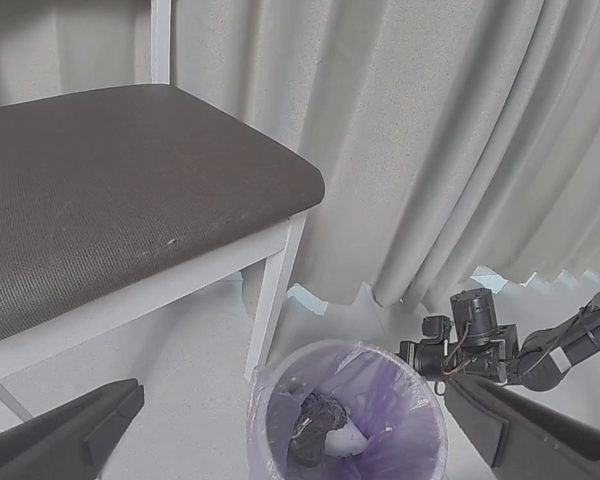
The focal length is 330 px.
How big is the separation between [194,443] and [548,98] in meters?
0.84

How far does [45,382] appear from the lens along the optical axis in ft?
1.56

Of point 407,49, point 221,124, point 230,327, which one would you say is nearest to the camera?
point 221,124

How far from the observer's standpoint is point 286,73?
414mm

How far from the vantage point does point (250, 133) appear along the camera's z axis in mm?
364

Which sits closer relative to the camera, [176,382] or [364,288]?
[176,382]

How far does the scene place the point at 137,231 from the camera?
21.2 cm

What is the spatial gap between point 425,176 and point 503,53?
268 millimetres

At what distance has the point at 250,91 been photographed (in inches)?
19.14

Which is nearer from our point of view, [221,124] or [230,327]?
[221,124]

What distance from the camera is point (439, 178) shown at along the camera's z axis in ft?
1.91

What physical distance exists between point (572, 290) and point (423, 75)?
1.18 metres

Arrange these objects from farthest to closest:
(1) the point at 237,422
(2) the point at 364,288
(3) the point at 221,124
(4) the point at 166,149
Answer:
(2) the point at 364,288
(1) the point at 237,422
(3) the point at 221,124
(4) the point at 166,149

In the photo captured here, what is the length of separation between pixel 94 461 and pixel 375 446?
0.49 meters

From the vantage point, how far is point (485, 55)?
1.468 feet

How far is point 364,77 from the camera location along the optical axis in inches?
19.15

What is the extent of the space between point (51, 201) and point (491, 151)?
618 mm

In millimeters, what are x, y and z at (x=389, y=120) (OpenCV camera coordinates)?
(148, -193, 506)

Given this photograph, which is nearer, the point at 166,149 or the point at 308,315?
the point at 166,149

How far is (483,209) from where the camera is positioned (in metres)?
0.62

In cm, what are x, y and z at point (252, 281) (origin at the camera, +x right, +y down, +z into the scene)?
(-9.7, 8.6, 67.0)

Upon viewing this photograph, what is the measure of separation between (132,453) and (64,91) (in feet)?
1.96

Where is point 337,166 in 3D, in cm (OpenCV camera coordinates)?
(6.9, -13.4, 59.0)
